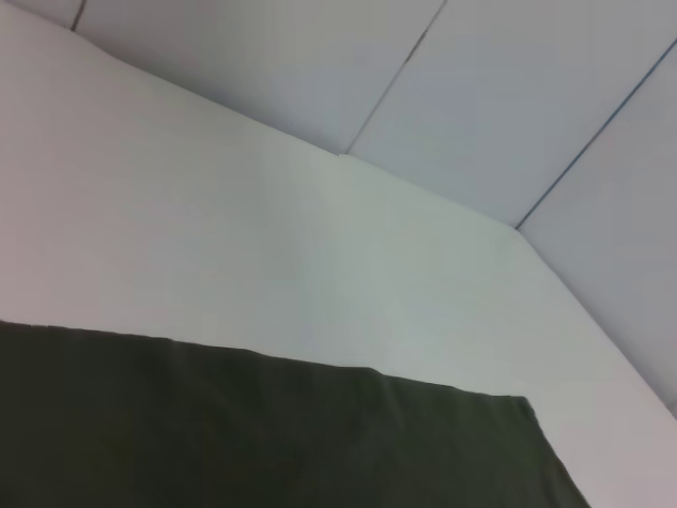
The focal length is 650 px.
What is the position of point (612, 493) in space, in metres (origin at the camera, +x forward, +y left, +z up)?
(0.624, -0.259, -0.227)

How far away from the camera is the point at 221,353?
456mm

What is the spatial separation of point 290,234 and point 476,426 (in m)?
0.26

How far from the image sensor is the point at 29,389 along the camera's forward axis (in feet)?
1.14

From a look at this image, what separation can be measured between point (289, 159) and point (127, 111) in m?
0.21

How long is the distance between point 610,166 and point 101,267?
34.68 inches

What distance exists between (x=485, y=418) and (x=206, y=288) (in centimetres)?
27.7

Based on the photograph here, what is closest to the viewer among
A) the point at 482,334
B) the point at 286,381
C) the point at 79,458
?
the point at 79,458

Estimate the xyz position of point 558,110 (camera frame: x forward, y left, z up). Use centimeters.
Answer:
(104.7, -34.9, 22.8)

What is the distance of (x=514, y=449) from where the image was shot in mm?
579

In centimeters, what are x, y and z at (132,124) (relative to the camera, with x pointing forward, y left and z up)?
(65.3, 20.6, 12.9)

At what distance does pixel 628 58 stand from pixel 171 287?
849 mm

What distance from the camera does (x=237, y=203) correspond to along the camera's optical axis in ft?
2.14

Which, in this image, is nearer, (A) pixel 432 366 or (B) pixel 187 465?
(B) pixel 187 465

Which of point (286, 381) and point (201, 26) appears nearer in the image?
point (286, 381)

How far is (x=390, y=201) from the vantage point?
0.91 meters

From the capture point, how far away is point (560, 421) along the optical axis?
2.241ft

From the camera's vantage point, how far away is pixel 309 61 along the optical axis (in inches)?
33.48

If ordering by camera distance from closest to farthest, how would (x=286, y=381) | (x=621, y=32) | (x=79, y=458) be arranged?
(x=79, y=458)
(x=286, y=381)
(x=621, y=32)

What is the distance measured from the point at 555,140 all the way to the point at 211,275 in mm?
752

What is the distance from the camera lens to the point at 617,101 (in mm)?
1072

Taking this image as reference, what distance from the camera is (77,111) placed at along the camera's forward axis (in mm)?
612

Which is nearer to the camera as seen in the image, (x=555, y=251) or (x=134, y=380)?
(x=134, y=380)
